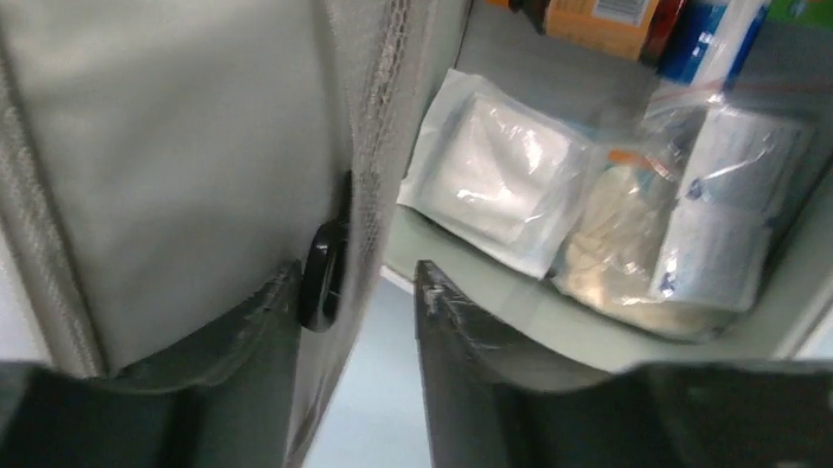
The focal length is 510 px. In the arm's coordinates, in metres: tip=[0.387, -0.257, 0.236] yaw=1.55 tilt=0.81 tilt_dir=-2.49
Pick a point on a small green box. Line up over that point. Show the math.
Small green box: pixel (817, 0)
Where the gripper would land: (356, 270)
Offset right in the picture ~ 0.114 m
Offset up in the picture ~ 0.084 m
Picture right, in the arm's axes = (cos(yaw), sin(yaw)) = (cos(1.55), sin(1.55)) = (0.021, 1.000)
Picture up, in the arm's axes = (-sin(yaw), cos(yaw)) = (-1.000, 0.021)
Move = offset right * picture right + offset up * picture up = 0.114 * (0.021, 1.000) + 0.084 * (-1.000, 0.021) = (-0.082, 0.116) m
Goal = tip + move = (0.387, -0.257) + (-0.082, 0.116) = (0.305, -0.141) m
Length of the move = sqrt((-0.082)**2 + 0.116**2) = 0.142 m
Lined up to begin with (within 0.02 m)? 0.142 >= 0.02, so no
